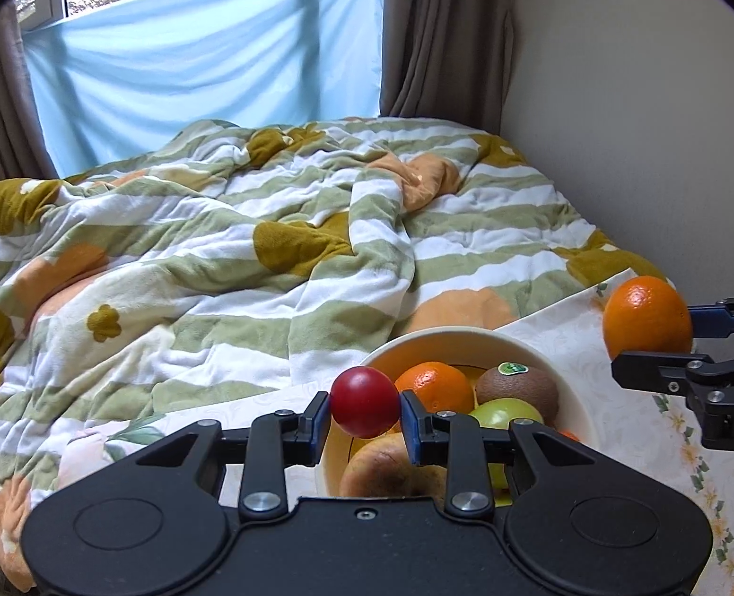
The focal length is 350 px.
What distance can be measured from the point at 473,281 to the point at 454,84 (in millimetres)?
931

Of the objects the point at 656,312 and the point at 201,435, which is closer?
the point at 201,435

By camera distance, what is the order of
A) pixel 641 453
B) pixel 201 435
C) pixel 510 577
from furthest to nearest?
pixel 641 453
pixel 201 435
pixel 510 577

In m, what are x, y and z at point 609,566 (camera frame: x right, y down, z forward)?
(0.039, 0.042, 0.033)

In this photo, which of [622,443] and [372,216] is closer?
[622,443]

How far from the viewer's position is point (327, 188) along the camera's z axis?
0.723 meters

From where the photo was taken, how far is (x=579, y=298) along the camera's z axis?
328mm

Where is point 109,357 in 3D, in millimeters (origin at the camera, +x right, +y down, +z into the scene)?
(-412, 87, 448)

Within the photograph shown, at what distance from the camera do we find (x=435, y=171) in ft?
2.495

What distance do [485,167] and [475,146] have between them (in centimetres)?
9.2

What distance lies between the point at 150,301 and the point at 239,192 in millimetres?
367

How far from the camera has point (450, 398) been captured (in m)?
0.199

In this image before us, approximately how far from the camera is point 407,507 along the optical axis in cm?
5.9

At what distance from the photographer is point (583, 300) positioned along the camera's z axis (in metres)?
0.326

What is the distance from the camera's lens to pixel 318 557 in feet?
0.148

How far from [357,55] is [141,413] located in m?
1.284

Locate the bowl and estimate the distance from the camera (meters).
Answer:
(572, 400), 0.217 meters

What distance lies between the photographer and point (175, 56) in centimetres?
84.7
